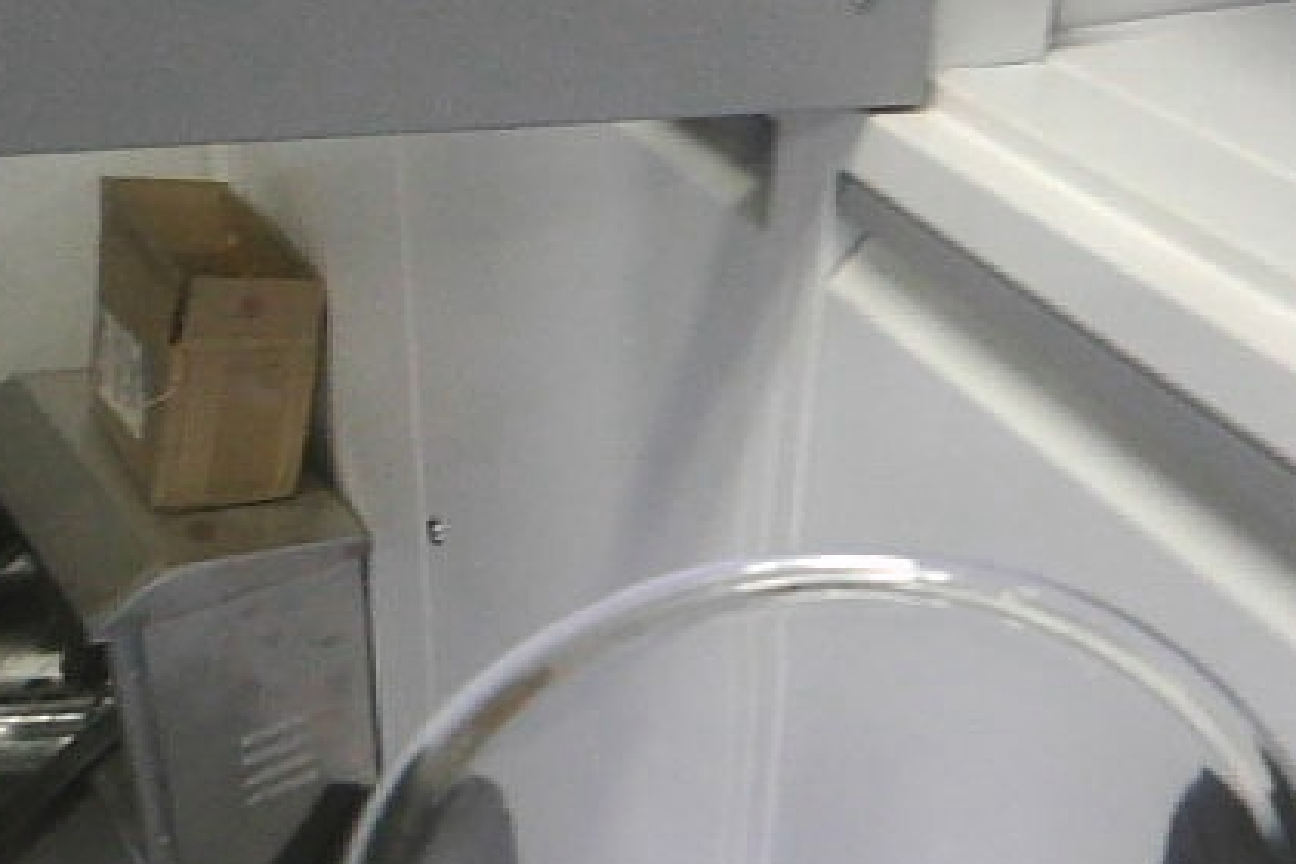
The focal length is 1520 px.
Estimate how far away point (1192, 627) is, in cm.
44.5
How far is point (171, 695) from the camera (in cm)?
127.1
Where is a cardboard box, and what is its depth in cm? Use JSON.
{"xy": [211, 307], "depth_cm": 119.2}
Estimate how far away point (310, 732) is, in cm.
137.8
